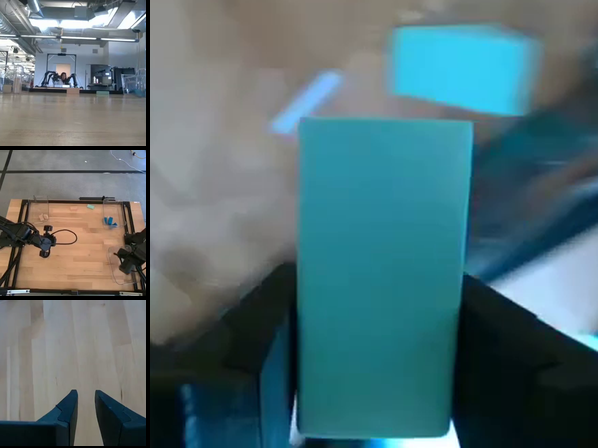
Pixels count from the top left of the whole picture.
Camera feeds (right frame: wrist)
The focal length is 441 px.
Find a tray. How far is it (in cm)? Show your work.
Location: (460, 70)
Edge pixels: (453, 105), (470, 25)
Size in pixels = √((470 - 453)² + (105 - 25)²) = 82 px
Actual size ≈ 3.6 cm
Distance = focal length × actual size / size in pixels = 441 × 3.6 / 82 = 19.4 cm
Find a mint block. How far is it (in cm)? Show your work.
Location: (382, 272)
Edge pixels: (297, 278), (461, 280)
Size in pixels = √((461 - 297)² + (280 - 278)²) = 164 px
Actual size ≈ 2.9 cm
Distance = focal length × actual size / size in pixels = 441 × 2.9 / 164 = 7.8 cm
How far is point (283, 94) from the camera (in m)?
0.206
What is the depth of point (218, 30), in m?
0.190
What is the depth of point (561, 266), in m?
0.275
